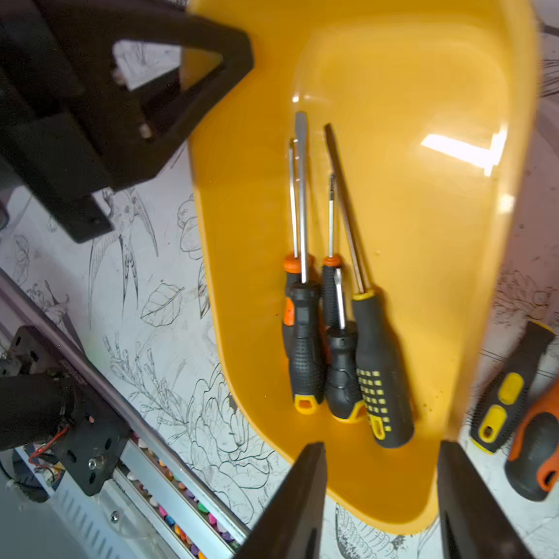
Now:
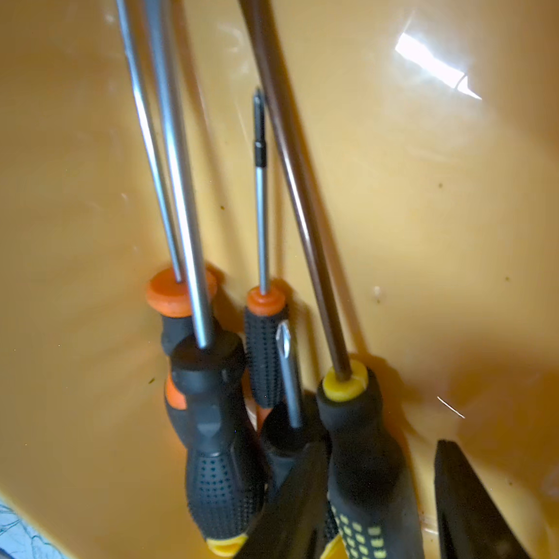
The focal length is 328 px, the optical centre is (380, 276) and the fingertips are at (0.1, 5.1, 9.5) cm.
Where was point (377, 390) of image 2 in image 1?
[380, 300]
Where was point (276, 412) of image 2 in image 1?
[332, 326]
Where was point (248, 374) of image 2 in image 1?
[322, 301]
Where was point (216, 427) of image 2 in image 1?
[306, 322]
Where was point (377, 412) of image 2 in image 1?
[380, 309]
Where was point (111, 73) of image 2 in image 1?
[282, 174]
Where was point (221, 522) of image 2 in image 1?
[304, 383]
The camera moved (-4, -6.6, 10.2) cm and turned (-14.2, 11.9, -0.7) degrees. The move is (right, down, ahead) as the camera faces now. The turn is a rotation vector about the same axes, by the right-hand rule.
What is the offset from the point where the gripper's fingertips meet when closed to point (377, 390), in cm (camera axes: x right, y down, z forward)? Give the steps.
Match in image 1: (380, 300)
Lens distortion: small
Corrected for the turn = (380, 300) rotated by (14.2, -11.9, 0.7) degrees = (310, 217)
Parallax in y = 217 - 390 = -173 px
Pixels from centre = 217 - 276 = -59 px
Depth = (focal length × move down - pixels from centre × move ahead) / parallax = (328 × (-6.6) - (-59) × 10.2) / (-173) = (-2164.8 - (-601.8)) / (-173) = -1563 / (-173) = 9.0 cm
Right of the camera ≈ -0.1 cm
Down from the camera ≈ 2.9 cm
Offset = (right, down, depth) - fingertips = (-0.1, 2.9, 9.0) - (0.1, 5.1, 9.5) = (-0.2, -2.2, -0.5) cm
Would the fingertips close on that exact spot? no
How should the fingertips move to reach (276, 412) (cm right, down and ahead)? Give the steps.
Match in image 1: (332, 326)
Lens distortion: small
Corrected for the turn = (332, 326) rotated by (14.2, -11.9, 0.7) degrees = (259, 243)
Parallax in y = 243 - 412 = -169 px
Pixels from centre = 243 - 276 = -33 px
Depth = (focal length × move down - pixels from centre × move ahead) / parallax = (328 × (-6.6) - (-33) × 10.2) / (-169) = (-2164.8 - (-336.6)) / (-169) = -1828.2 / (-169) = 10.8 cm
Right of the camera ≈ -3.4 cm
Down from the camera ≈ 4.2 cm
Offset = (right, down, depth) - fingertips = (-3.4, 4.2, 10.8) - (0.1, 5.1, 9.5) = (-3.5, -0.9, 1.3) cm
Would the fingertips close on that exact spot? no
